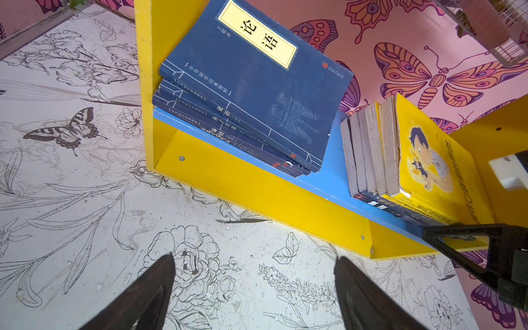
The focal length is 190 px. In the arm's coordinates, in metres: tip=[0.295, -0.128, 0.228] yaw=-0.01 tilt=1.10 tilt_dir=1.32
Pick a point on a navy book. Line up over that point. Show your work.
Navy book: at (241, 61)
Going straight down, the gripper lands at: (184, 284)
Offset right in the image ≈ -0.008 m (as if seen from straight overhead; perspective puts the point's pixel right of the landing spot)
Offset up in the image ≈ 0.186 m
Image right, in the arm's axes = (cos(yaw), sin(yaw)) = (cos(-0.01), sin(-0.01)) = (1.000, -0.010)
Image up, in the arm's axes = (-sin(yaw), cos(yaw)) = (0.010, 1.000)
Move = offset right × image right + offset up × image up = -0.008 × (1.000, -0.010) + 0.186 × (0.010, 1.000) = (-0.006, 0.186) m
Target = tip + move = (0.295, -0.128) + (-0.006, 0.186) = (0.289, 0.058) m
Length of the move = √((-0.006)² + 0.186²) = 0.186 m
Lined up before moving (within 0.02 m)? 0.186 ≥ 0.02, so no
